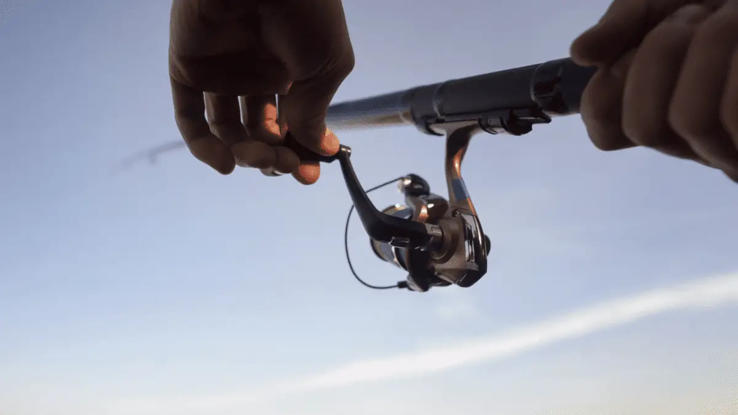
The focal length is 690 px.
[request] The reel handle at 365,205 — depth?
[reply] Estimated at 34.3 centimetres.
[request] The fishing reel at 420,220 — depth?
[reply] Estimated at 37.2 centimetres.
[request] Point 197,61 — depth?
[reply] Estimated at 28.0 centimetres.
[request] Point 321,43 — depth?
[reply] Estimated at 26.3 centimetres.
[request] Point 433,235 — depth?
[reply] Estimated at 35.5 centimetres.
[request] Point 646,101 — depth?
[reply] Estimated at 17.1 centimetres.
